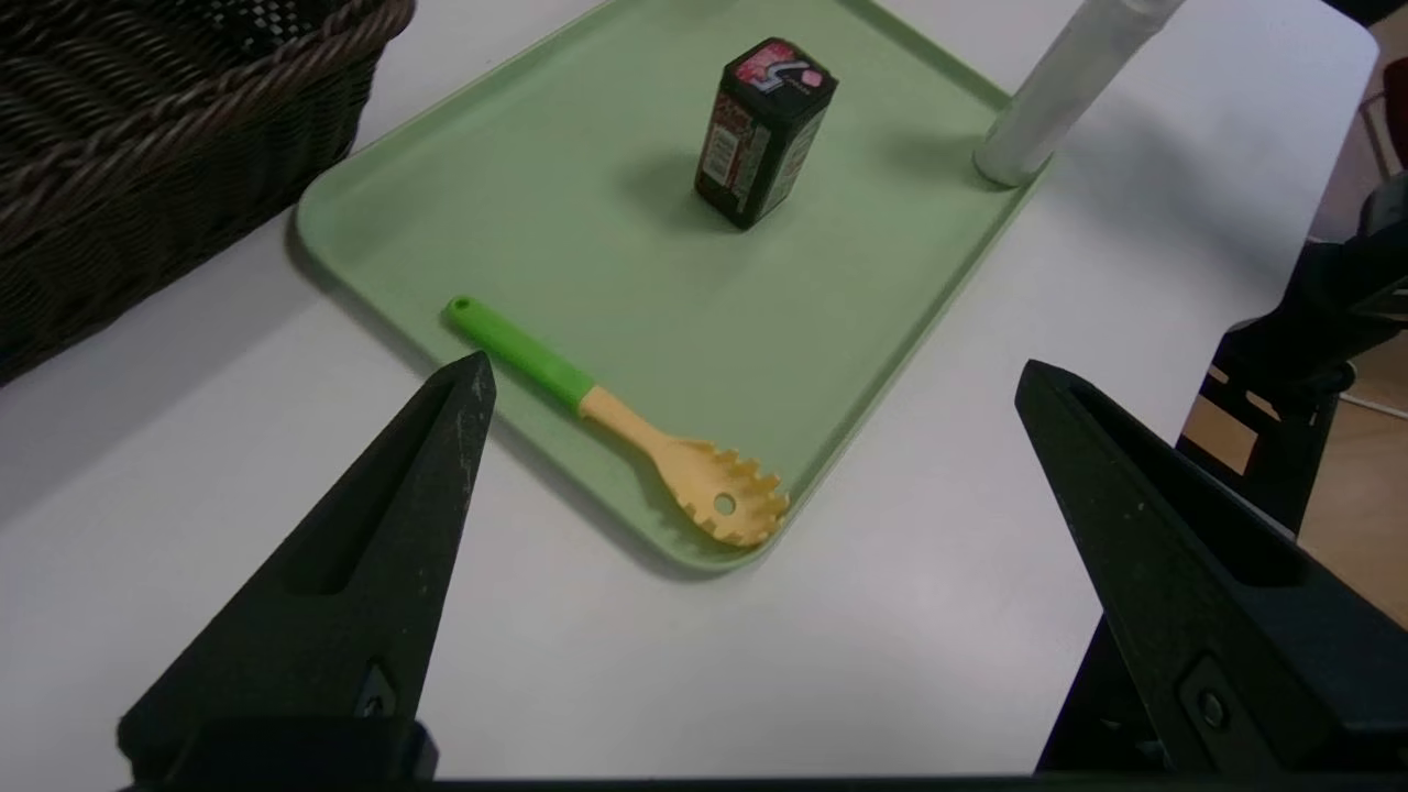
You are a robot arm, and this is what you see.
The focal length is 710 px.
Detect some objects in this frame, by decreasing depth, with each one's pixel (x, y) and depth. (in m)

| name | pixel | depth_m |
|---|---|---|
| green tray | [551, 190] | 0.366 |
| white bottle | [1102, 35] | 0.344 |
| black box | [771, 101] | 0.314 |
| brown wicker basket | [140, 140] | 0.226 |

